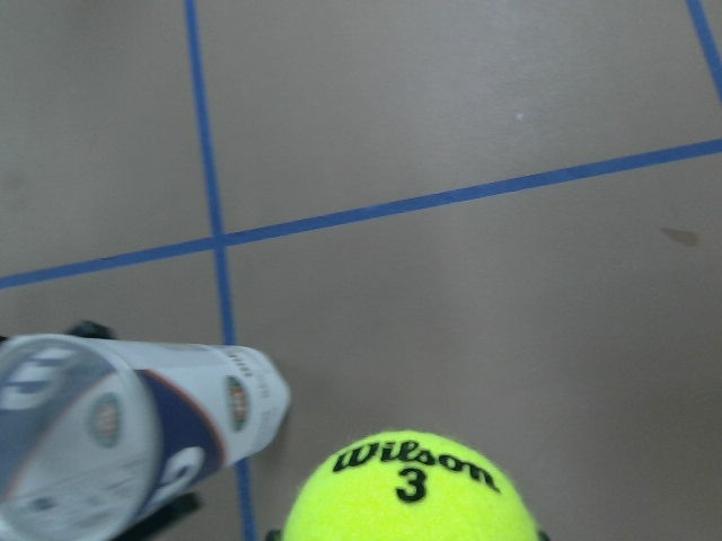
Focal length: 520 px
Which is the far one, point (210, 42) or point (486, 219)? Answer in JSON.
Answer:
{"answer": "point (210, 42)"}
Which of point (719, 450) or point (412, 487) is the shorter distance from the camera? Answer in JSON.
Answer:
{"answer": "point (412, 487)"}
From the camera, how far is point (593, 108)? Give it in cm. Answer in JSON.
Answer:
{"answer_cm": 39.0}
